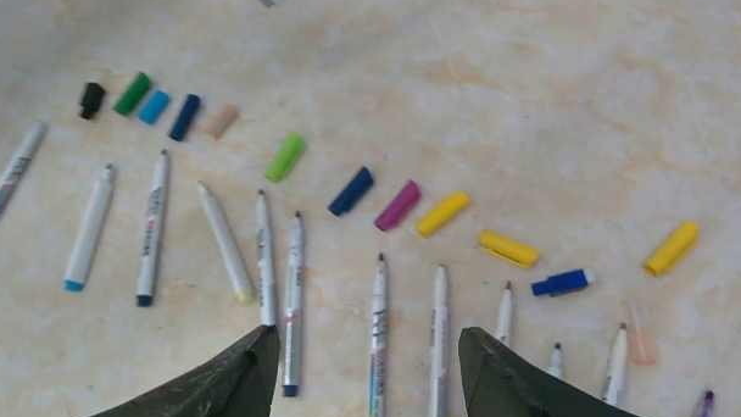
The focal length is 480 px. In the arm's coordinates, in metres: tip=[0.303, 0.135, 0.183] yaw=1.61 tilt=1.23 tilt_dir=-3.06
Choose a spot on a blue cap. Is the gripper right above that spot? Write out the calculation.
Blue cap: at (362, 182)
Spot straight below the gripper: (409, 395)
Error right in the picture ≈ -0.030 m
Error up in the picture ≈ 0.152 m
Picture right, in the arm's axes = (cos(yaw), sin(yaw)) = (cos(1.61), sin(1.61)) = (-0.039, 0.999)
Picture up, in the arm's axes = (-sin(yaw), cos(yaw)) = (-0.999, -0.039)
Move = error right × picture right + error up × picture up = -0.030 × (-0.039, 0.999) + 0.152 × (-0.999, -0.039) = (-0.151, -0.036) m
Goal = tip + move = (0.303, 0.135) + (-0.151, -0.036) = (0.152, 0.099) m
Length of the move = √((-0.151)² + (-0.036)²) = 0.155 m
Lined up (within 0.02 m)? 0.155 ≥ 0.02, so no
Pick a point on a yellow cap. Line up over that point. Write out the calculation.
Yellow cap: at (681, 240)
Spot straight below the gripper: (409, 395)
Error right in the picture ≈ 0.179 m
Error up in the picture ≈ 0.092 m
Picture right, in the arm's axes = (cos(yaw), sin(yaw)) = (cos(1.61), sin(1.61)) = (-0.039, 0.999)
Picture up, in the arm's axes = (-sin(yaw), cos(yaw)) = (-0.999, -0.039)
Move = error right × picture right + error up × picture up = 0.179 × (-0.039, 0.999) + 0.092 × (-0.999, -0.039) = (-0.099, 0.175) m
Goal = tip + move = (0.303, 0.135) + (-0.099, 0.175) = (0.204, 0.310) m
Length of the move = √((-0.099)² + 0.175²) = 0.201 m
Lined up before the move (within 0.02 m)? 0.201 ≥ 0.02, so no
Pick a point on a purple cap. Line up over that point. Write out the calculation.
Purple cap: at (408, 195)
Spot straight below the gripper: (409, 395)
Error right in the picture ≈ 0.003 m
Error up in the picture ≈ 0.138 m
Picture right, in the arm's axes = (cos(yaw), sin(yaw)) = (cos(1.61), sin(1.61)) = (-0.039, 0.999)
Picture up, in the arm's axes = (-sin(yaw), cos(yaw)) = (-0.999, -0.039)
Move = error right × picture right + error up × picture up = 0.003 × (-0.039, 0.999) + 0.138 × (-0.999, -0.039) = (-0.138, -0.002) m
Goal = tip + move = (0.303, 0.135) + (-0.138, -0.002) = (0.165, 0.133) m
Length of the move = √((-0.138)² + (-0.002)²) = 0.138 m
Lined up before the move (within 0.02 m)? 0.138 ≥ 0.02, so no
